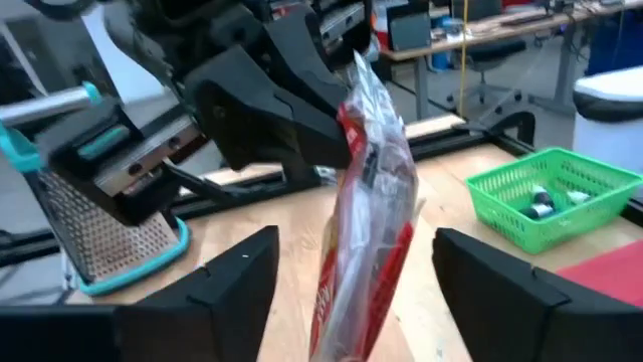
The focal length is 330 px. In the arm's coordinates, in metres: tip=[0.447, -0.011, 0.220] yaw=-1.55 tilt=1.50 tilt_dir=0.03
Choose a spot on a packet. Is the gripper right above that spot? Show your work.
Packet: pixel (367, 226)
Going straight down, the gripper lands at: (354, 239)
Gap right in the picture ≈ 0.005 m
Gap up in the picture ≈ -0.018 m (as if seen from straight overhead; perspective puts the point's pixel above the landing spot)
Picture right, in the arm's axes = (cos(yaw), sin(yaw)) = (cos(-1.55), sin(-1.55)) = (0.021, -1.000)
Picture up, in the arm's axes = (-sin(yaw), cos(yaw)) = (1.000, 0.021)
Move = gap right × picture right + gap up × picture up = 0.005 × (0.021, -1.000) + (-0.018) × (1.000, 0.021) = (-0.018, -0.005) m
Target = tip + move = (0.447, -0.011) + (-0.018, -0.005) = (0.429, -0.016) m
Distance to move = √((-0.018)² + (-0.005)²) = 0.019 m
Lined up (within 0.02 m)? 0.019 < 0.02, so yes
